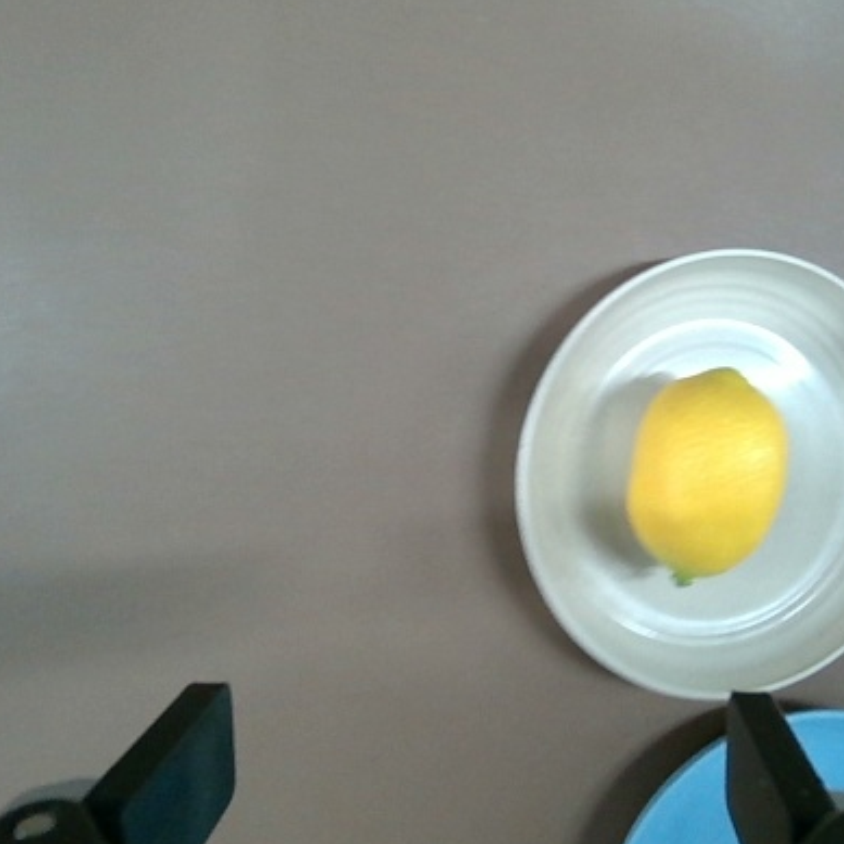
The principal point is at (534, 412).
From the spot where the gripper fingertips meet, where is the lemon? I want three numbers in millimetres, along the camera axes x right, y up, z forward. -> (76, 38, 154)
